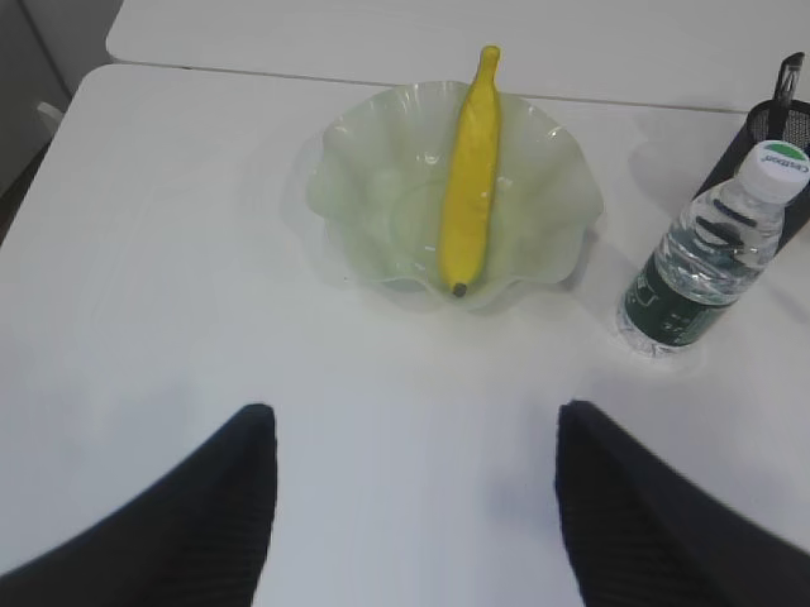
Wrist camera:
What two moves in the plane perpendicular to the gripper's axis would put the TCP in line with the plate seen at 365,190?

Left: 38 millimeters and down: 38 millimeters.

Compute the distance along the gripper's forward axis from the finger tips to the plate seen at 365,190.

Around 396 millimeters.

